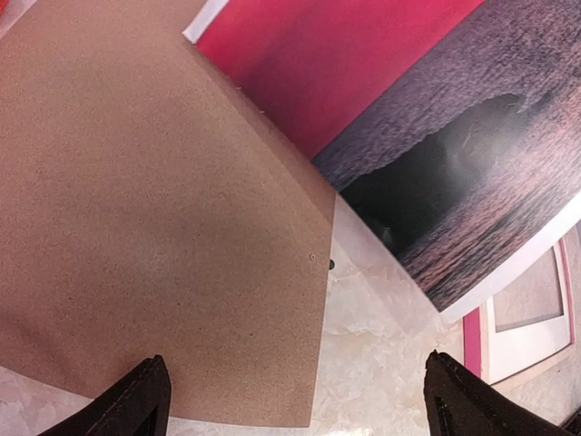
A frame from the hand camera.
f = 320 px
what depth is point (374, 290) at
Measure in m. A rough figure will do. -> 0.23
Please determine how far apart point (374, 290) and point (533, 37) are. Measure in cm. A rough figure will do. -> 22
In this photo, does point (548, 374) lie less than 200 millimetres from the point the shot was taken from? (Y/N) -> N
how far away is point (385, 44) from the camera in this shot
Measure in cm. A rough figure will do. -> 18
